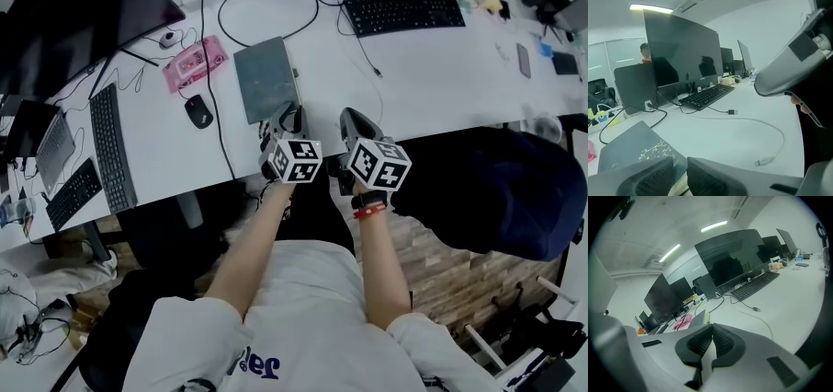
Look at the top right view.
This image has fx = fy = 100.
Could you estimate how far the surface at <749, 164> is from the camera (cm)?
About 13.7cm.
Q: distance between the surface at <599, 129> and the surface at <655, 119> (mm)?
Close to 296mm.
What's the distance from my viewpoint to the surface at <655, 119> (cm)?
Roughly 32.5cm from the viewpoint.
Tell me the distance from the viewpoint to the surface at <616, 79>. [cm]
It's roughly 30.3cm from the lens.
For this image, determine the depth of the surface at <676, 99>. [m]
Depth: 0.550m.
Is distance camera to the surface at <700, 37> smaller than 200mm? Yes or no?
No
